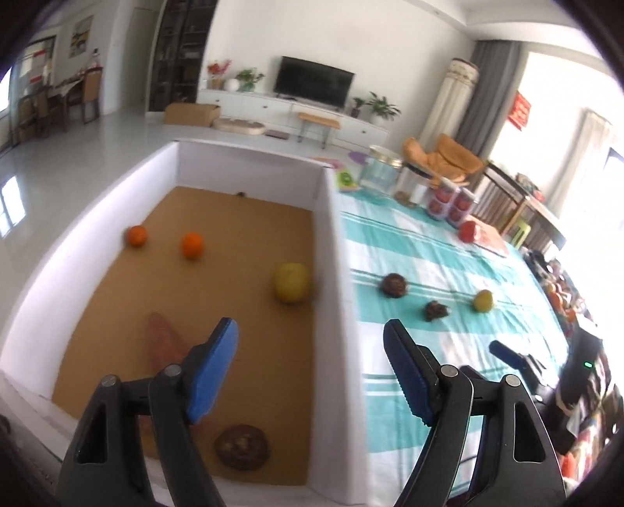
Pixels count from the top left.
Input: Point (x=196, y=337) vs point (x=291, y=67), which is nearer the lens?
Output: point (x=196, y=337)
Input: Find the distance between point (x=358, y=181) and the camera. Report lengths in centimetres.
Output: 59.2
Input: hey which is further back, point (x=351, y=182) or point (x=466, y=146)
Output: point (x=466, y=146)
Input: Please tell me whether point (x=348, y=231) or point (x=196, y=392) is farther from the camera.
Output: point (x=348, y=231)
Input: What's the distance between point (x=358, y=181) and point (x=291, y=67) in centimetres?
Output: 249.3
